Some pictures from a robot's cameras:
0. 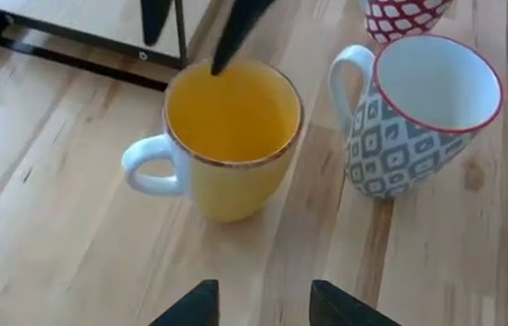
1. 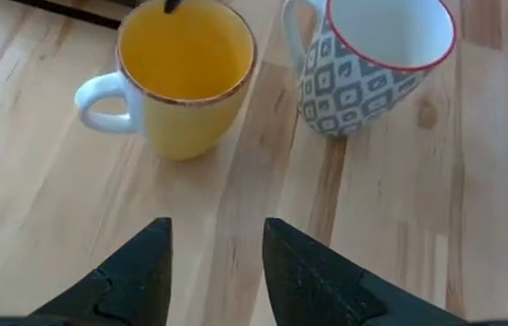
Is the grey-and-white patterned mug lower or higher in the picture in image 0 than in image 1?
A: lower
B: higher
A
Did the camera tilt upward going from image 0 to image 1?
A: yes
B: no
B
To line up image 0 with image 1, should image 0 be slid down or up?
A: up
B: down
A
